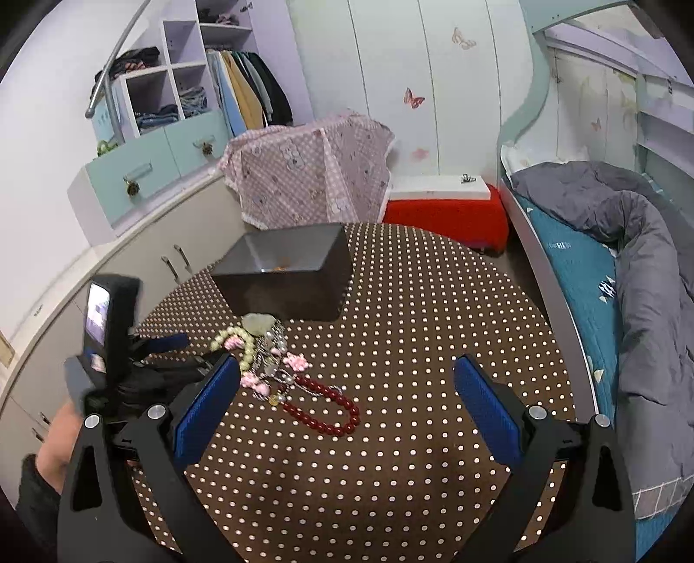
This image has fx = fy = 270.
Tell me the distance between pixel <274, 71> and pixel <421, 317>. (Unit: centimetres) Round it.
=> 168
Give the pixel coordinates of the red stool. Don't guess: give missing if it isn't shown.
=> <447, 217>
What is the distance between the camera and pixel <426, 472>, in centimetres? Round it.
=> 14
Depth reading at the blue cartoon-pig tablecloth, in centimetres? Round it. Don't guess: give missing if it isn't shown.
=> missing
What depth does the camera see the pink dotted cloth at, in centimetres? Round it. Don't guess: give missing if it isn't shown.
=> 96
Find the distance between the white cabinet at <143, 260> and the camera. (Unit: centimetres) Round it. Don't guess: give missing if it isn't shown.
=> 67
